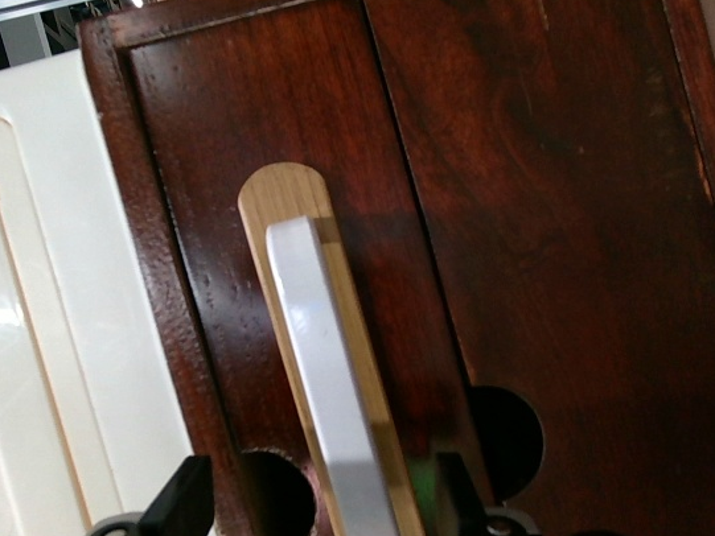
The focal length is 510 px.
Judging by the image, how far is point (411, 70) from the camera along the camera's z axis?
0.172m

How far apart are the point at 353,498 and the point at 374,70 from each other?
0.437ft

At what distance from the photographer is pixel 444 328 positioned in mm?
172

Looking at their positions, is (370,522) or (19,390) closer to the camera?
(370,522)

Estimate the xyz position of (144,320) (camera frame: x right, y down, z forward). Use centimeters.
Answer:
(-7.1, 1.8, 17.0)

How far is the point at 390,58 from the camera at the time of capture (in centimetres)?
17.1

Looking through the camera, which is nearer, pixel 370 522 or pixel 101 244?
pixel 370 522

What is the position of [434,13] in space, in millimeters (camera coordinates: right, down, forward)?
(25, -84, 172)

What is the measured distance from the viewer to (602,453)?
17.3 cm

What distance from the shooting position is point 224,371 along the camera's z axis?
0.560 feet

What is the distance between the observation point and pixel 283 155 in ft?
0.559

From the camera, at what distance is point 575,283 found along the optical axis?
0.173m

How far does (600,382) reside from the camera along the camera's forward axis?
0.568 ft

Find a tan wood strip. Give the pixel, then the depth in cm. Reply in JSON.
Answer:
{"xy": [282, 202], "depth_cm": 16.8}

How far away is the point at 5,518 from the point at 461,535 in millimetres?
156

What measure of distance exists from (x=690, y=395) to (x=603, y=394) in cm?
3.0

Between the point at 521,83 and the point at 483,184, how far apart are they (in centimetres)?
3.6
